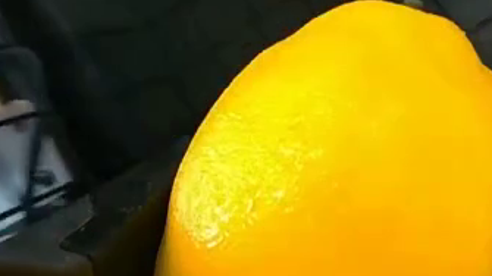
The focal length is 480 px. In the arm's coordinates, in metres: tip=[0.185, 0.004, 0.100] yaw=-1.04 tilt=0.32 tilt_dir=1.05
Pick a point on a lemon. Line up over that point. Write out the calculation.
Lemon: pixel (369, 190)
Where the gripper would land: (336, 159)
Offset right in the image ≈ 0.009 m
Offset up in the image ≈ 0.007 m (as if seen from straight overhead; perspective puts the point's pixel below the landing spot)
Image right, in the arm's axes = (cos(yaw), sin(yaw)) = (cos(-1.04), sin(-1.04)) = (0.506, -0.862)
Image up, in the arm's axes = (-sin(yaw), cos(yaw)) = (0.862, 0.506)
Move = offset right · image right + offset up · image up = 0.009 · (0.506, -0.862) + 0.007 · (0.862, 0.506) = (0.011, -0.004) m
Goal = tip + move = (0.185, 0.004) + (0.011, -0.004) = (0.196, 0.000) m
Length of the move = √(0.011² + (-0.004)²) = 0.012 m
Already lined up (within 0.02 m)? 0.012 < 0.02, so yes
